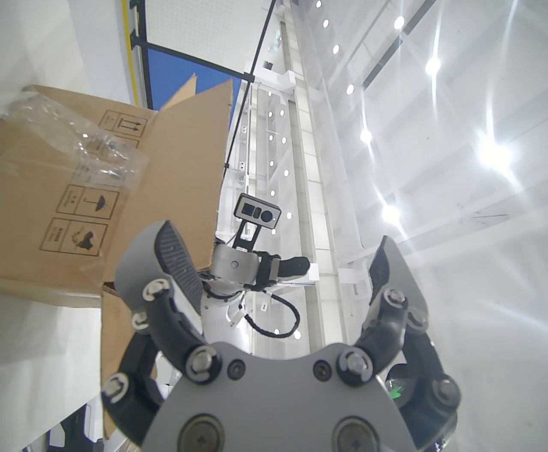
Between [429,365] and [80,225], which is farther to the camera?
[80,225]

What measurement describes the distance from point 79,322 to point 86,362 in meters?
0.145

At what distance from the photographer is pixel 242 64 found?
199.0cm

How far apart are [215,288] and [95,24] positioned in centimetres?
200.6

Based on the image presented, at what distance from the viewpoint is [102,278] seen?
0.180 m

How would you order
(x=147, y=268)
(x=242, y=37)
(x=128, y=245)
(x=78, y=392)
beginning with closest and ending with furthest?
(x=147, y=268), (x=128, y=245), (x=78, y=392), (x=242, y=37)

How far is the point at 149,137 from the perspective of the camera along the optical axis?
0.250 m

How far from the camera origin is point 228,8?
5.208 ft

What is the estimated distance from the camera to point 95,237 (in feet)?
0.622

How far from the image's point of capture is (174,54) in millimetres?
1864

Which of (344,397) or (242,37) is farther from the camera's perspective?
(242,37)

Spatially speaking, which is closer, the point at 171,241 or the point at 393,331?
the point at 393,331

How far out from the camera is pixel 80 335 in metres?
0.452

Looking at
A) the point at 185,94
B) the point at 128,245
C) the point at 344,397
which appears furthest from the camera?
the point at 185,94

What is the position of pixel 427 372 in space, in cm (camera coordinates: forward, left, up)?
(6.5, -5.0, -5.0)

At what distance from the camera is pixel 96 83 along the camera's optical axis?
4.558 ft

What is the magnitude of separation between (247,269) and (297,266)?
0.061 meters

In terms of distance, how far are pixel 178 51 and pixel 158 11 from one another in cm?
32.2

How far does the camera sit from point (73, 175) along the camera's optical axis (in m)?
0.203

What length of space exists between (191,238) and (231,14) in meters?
2.344

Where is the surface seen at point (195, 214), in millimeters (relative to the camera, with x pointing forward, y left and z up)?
(178, 73, 10)

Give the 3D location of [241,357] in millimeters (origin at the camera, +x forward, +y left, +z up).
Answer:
(64, 12, -42)

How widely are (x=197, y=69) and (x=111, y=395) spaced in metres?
2.660
